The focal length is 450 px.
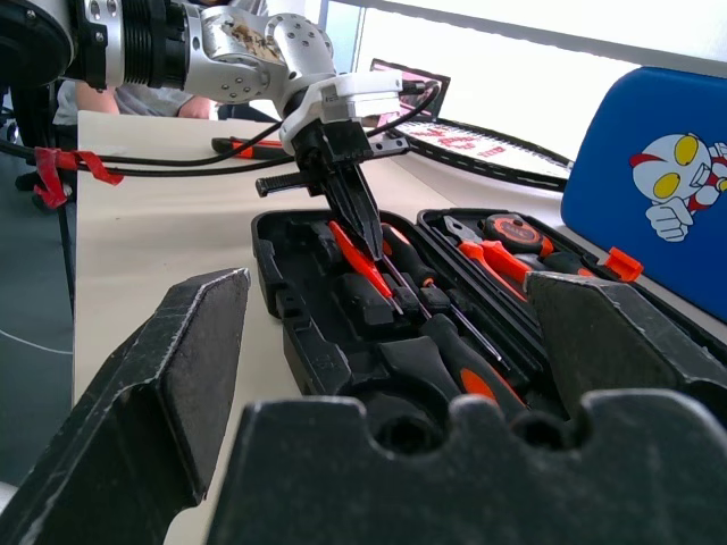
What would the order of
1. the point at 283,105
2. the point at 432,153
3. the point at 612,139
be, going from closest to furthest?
1. the point at 283,105
2. the point at 612,139
3. the point at 432,153

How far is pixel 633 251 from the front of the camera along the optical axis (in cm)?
42.0

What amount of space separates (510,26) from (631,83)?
49.2 cm

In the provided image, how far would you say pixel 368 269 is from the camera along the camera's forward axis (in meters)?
0.304

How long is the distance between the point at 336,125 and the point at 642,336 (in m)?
0.265

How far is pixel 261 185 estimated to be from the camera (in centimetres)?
32.8

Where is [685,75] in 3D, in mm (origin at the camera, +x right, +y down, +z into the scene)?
(276, -161, 377)

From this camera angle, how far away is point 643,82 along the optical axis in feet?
1.326

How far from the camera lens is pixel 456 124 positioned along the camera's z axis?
29.01 inches

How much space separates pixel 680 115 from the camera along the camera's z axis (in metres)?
0.378

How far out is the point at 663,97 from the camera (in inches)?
15.29

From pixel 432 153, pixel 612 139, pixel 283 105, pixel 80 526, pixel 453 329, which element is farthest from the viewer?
pixel 432 153

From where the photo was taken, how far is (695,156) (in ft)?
1.209

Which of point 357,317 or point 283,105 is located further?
point 283,105

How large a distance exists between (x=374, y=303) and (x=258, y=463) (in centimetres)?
22.8

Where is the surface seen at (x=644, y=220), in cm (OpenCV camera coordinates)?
(26.2, -4.2, 40.8)

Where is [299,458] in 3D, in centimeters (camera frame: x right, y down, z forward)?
(-0.6, 2.0, 4.7)

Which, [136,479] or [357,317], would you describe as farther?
[357,317]

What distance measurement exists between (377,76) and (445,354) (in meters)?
0.170

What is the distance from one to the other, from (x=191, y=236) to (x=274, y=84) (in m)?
0.129

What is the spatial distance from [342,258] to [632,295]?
252 mm

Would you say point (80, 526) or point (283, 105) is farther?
point (283, 105)

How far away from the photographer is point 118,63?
11.39 inches
